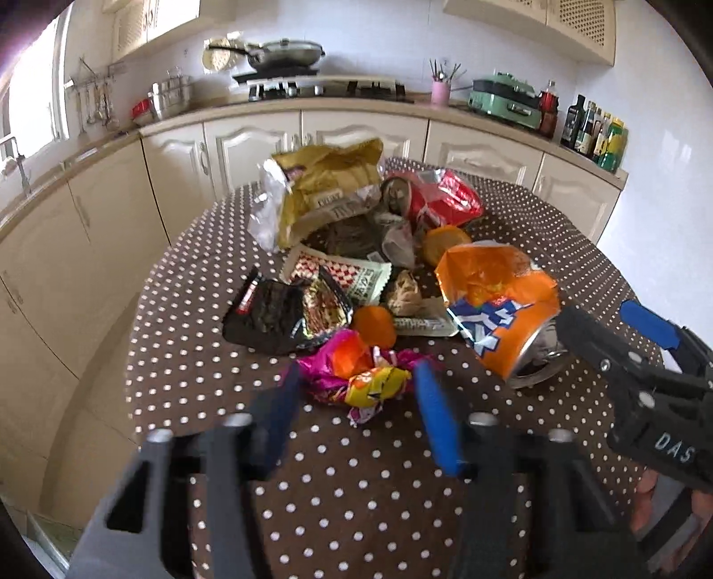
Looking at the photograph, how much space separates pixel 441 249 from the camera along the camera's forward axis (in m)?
0.209

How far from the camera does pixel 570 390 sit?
138 mm

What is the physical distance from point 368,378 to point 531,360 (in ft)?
0.300

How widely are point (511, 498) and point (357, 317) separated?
0.126 metres

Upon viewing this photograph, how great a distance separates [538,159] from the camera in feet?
2.278

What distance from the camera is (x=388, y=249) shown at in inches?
7.32

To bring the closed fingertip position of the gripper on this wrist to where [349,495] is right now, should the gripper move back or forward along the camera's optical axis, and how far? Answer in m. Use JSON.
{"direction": "back", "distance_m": 0.029}

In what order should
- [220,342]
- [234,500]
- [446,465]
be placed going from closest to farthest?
1. [234,500]
2. [446,465]
3. [220,342]

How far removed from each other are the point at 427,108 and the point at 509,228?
2.095 feet

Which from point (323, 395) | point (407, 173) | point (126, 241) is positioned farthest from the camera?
point (126, 241)

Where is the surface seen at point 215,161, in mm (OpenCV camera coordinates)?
(-569, -537, 883)

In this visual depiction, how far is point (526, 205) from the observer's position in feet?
1.166

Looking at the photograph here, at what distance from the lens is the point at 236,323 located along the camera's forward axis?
156 mm

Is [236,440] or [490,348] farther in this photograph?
[490,348]

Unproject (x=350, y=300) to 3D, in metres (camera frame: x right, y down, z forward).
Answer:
(-0.005, 0.002, 0.161)

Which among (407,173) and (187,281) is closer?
(187,281)

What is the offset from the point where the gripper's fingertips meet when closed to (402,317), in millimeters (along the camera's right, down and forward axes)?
(28, -22, 42)

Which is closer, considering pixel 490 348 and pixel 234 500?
pixel 234 500

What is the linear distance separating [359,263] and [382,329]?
0.180 feet

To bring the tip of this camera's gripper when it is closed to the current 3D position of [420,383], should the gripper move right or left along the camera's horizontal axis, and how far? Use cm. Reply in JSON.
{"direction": "right", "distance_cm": 2.5}

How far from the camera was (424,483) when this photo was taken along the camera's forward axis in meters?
0.106

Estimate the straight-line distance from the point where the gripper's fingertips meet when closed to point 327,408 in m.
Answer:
0.028

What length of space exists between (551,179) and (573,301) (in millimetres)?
822

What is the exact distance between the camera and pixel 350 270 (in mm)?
188

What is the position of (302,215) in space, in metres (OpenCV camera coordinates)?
(-0.043, -0.063, 0.202)

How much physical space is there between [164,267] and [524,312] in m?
0.288

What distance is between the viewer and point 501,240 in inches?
10.62
